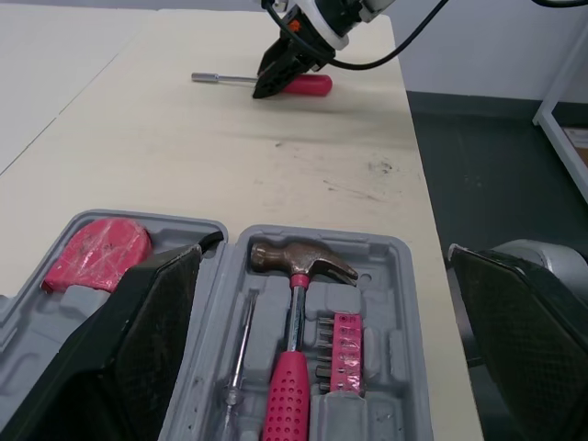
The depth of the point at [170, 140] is 37 cm.
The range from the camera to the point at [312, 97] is 43 cm.
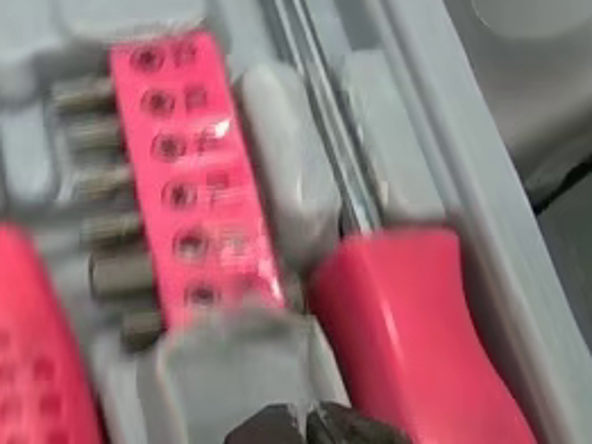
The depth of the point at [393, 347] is 11 cm.
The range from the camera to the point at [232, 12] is 15 cm.
